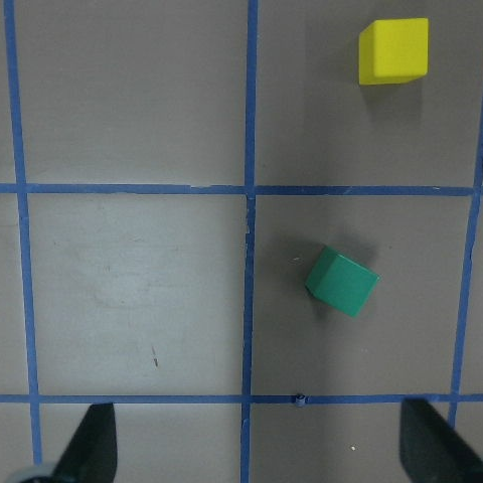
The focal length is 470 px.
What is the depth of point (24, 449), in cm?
54.1
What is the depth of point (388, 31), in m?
0.419
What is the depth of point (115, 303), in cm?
51.2
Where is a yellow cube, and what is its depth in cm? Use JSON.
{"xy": [393, 50], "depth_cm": 42.1}
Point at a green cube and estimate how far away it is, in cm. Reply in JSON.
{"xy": [342, 281], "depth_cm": 45.5}
